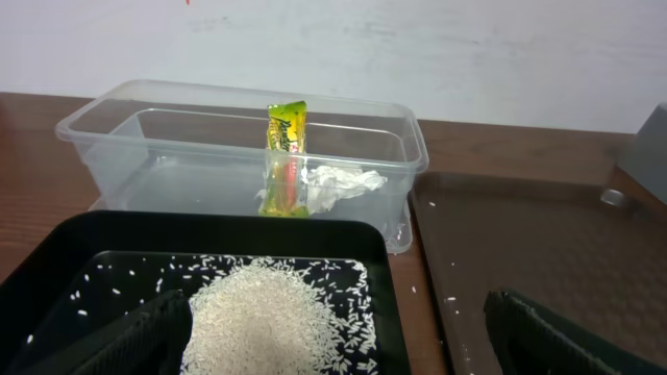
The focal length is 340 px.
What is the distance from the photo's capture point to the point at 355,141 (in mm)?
402

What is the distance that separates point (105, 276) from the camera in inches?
11.18

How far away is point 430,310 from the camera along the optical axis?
0.934 ft

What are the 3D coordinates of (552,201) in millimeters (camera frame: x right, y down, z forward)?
(278, 17, 431)

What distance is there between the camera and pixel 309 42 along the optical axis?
1.781ft

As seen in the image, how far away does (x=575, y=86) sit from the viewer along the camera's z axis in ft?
1.937

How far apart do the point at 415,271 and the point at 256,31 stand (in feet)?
1.440

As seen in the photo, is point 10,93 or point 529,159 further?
point 10,93

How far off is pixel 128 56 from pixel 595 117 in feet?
2.724

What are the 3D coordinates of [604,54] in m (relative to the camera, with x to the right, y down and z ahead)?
(0.450, -0.223, 0.561)

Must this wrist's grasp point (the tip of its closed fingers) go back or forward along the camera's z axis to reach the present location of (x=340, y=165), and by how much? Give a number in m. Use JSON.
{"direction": "forward", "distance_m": 0.187}

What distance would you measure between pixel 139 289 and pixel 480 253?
31.8 centimetres

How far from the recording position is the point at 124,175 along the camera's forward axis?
310 mm

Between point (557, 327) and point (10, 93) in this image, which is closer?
point (557, 327)

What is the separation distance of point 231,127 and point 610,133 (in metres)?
0.689

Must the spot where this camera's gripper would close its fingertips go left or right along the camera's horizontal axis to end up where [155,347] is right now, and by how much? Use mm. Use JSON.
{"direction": "left", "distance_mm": 42}

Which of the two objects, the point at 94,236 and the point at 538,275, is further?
the point at 538,275

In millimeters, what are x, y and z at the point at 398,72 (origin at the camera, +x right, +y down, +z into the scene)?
(106, -196, 573)

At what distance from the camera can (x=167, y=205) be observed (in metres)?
0.331

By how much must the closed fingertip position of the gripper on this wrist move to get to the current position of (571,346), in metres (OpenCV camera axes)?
(0.045, -0.004, -0.032)

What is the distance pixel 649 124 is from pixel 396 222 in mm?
444

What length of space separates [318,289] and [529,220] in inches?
10.62

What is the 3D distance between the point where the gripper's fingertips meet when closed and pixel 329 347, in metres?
0.174

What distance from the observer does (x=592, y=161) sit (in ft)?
1.757

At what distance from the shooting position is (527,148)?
1.824 ft

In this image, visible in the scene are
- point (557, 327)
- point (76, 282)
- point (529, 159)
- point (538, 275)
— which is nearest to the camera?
point (557, 327)

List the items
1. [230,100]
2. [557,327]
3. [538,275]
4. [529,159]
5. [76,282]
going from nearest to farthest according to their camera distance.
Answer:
[557,327] < [76,282] < [538,275] < [230,100] < [529,159]
